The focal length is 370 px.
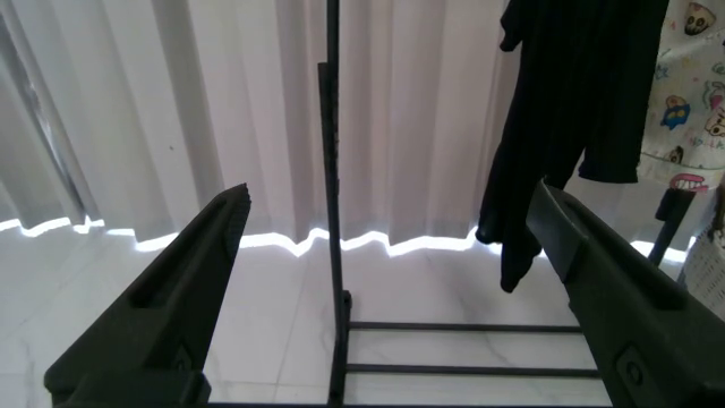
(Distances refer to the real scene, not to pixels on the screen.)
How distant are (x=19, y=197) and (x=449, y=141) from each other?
1583 millimetres

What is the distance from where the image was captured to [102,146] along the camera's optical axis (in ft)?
3.83

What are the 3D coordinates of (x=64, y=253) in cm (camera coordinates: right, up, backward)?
(-103.4, -17.6, -128.4)

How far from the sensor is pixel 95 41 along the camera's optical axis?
1.01 m

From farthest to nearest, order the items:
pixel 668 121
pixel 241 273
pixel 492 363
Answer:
pixel 241 273 → pixel 492 363 → pixel 668 121

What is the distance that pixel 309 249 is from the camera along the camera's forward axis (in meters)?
1.33

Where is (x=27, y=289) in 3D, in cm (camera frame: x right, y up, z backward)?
(-103.7, -27.1, -114.8)

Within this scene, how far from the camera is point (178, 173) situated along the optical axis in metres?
1.21

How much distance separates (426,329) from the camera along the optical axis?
41.83 inches

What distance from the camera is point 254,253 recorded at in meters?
1.31

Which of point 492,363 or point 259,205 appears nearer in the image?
point 492,363

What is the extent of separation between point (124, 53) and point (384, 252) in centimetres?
99.5

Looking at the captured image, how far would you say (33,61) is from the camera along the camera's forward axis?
1087 mm

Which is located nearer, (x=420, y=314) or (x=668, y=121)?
(x=668, y=121)

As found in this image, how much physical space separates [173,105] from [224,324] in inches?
26.38

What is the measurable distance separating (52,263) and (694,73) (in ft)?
5.72

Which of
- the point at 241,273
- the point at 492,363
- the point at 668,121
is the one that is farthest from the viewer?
the point at 241,273

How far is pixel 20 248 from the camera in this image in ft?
4.25

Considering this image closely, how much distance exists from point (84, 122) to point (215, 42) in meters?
0.51

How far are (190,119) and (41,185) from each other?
73.8 cm

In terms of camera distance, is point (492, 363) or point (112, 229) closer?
point (492, 363)

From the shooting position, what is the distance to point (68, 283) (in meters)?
1.17

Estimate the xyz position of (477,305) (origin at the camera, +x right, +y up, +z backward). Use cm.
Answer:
(36.7, -31.5, -113.3)
